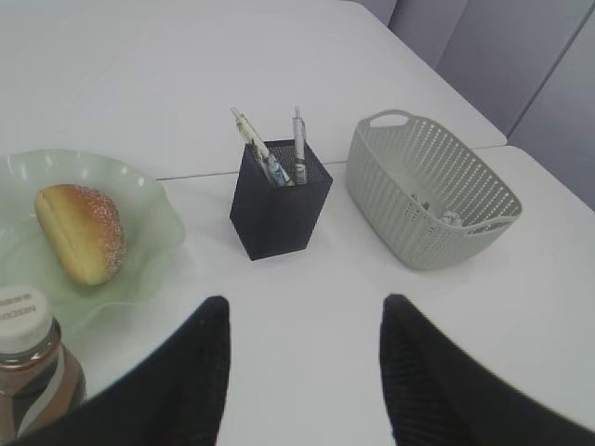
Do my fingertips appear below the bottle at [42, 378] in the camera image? No.
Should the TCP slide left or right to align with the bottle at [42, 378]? Hmm, left.
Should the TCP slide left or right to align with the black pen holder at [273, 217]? Hmm, left.
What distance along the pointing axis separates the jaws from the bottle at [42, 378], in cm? 10.0 cm along the approach axis.
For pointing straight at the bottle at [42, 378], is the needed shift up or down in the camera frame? Move the hand down.
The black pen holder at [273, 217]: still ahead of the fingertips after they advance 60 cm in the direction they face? no
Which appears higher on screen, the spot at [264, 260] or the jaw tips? The spot at [264, 260] is higher in the image.
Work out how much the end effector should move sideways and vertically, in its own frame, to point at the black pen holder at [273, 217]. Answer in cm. Go 3.0 cm left and 10.3 cm down.
